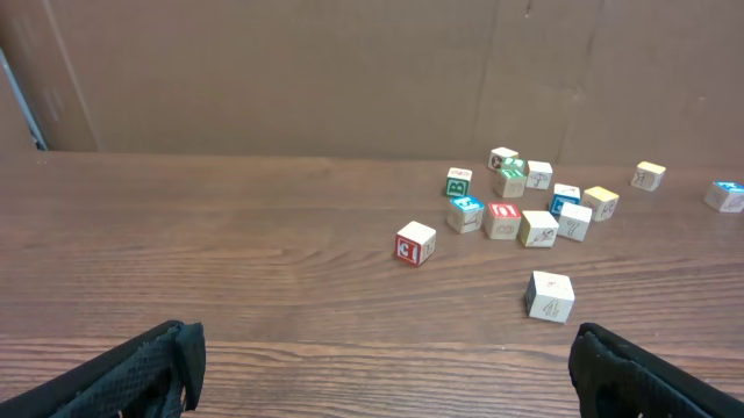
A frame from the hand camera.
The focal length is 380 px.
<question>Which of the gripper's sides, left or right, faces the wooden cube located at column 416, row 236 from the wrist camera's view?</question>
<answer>right</answer>
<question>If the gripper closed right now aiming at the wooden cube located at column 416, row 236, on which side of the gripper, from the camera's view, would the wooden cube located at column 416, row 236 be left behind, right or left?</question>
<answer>right</answer>
